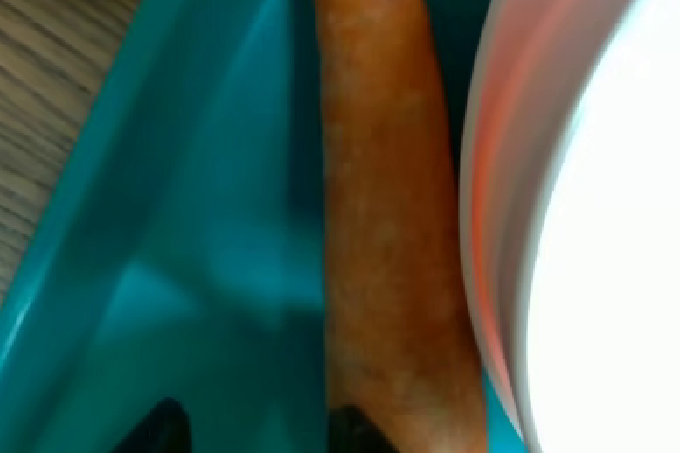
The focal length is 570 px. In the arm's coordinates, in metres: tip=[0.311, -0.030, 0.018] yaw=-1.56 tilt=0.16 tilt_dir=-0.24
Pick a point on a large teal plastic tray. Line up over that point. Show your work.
Large teal plastic tray: at (163, 305)
Where the gripper would land: (251, 354)
Gap right in the image ≈ -0.018 m
Gap up in the image ≈ 0.011 m
Image right, in the arm's axes = (cos(yaw), sin(yaw)) = (cos(-1.56), sin(-1.56)) = (0.011, -1.000)
Image up, in the arm's axes = (-sin(yaw), cos(yaw)) = (1.000, 0.011)
Move = gap right × image right + gap up × image up = -0.018 × (0.011, -1.000) + 0.011 × (1.000, 0.011) = (0.011, 0.018) m
Goal = tip + move = (0.311, -0.030) + (0.011, 0.018) = (0.322, -0.012) m
Distance to move = √(0.011² + 0.018²) = 0.021 m
Lined up already (within 0.02 m)? 0.021 ≥ 0.02, so no
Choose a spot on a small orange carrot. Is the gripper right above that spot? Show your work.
Small orange carrot: at (404, 357)
Where the gripper would land: (251, 354)
Gap right in the image ≈ 0.023 m
Gap up in the image ≈ 0.015 m
Image right, in the arm's axes = (cos(yaw), sin(yaw)) = (cos(-1.56), sin(-1.56)) = (0.011, -1.000)
Image up, in the arm's axes = (-sin(yaw), cos(yaw)) = (1.000, 0.011)
Move = gap right × image right + gap up × image up = 0.023 × (0.011, -1.000) + 0.015 × (1.000, 0.011) = (0.015, -0.023) m
Goal = tip + move = (0.311, -0.030) + (0.015, -0.023) = (0.326, -0.053) m
Distance to move = √(0.015² + (-0.023)²) = 0.027 m
Lined up (within 0.02 m)? 0.027 ≥ 0.02, so no
